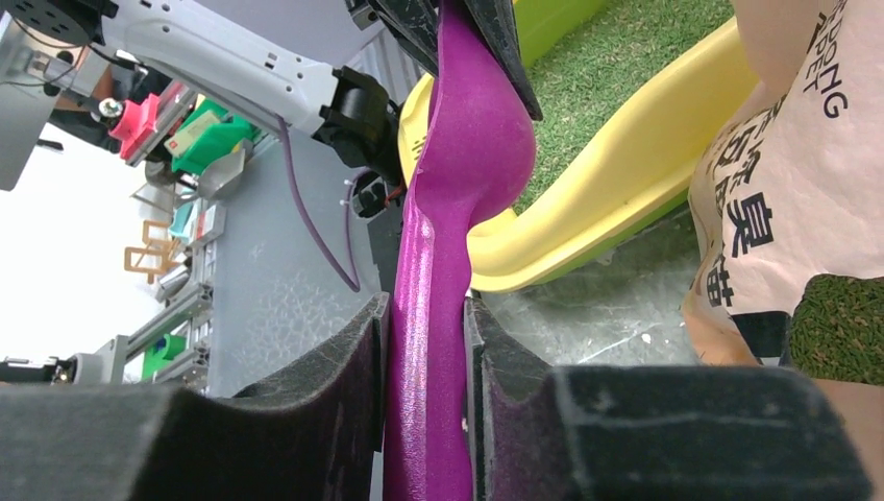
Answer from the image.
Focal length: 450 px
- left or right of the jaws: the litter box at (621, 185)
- Right
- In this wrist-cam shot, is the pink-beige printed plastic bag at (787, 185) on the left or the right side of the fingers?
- Right
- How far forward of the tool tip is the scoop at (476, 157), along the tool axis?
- 1.5 in
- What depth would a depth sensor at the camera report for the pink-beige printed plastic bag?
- 5.9 in
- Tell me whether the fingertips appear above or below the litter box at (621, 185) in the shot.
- Below
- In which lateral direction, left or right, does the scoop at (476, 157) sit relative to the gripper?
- Right
